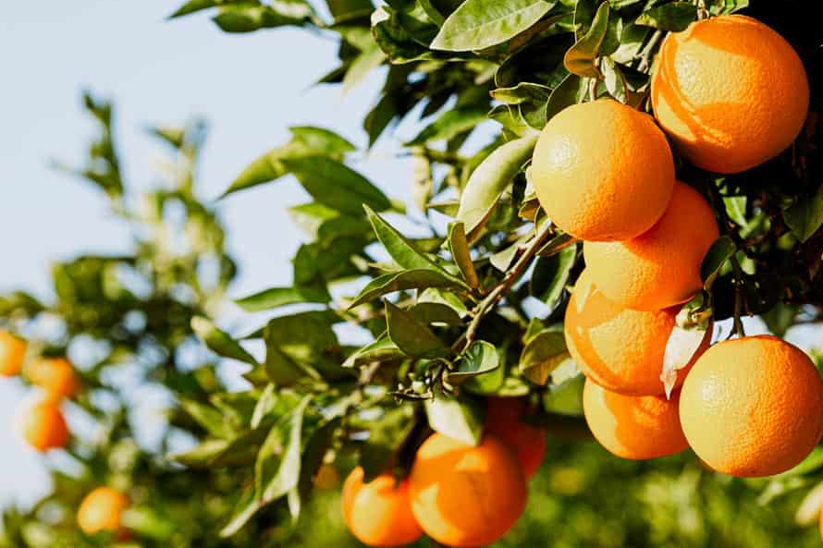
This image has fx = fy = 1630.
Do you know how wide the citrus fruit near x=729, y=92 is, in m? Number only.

0.074

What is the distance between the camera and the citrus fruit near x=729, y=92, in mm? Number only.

775

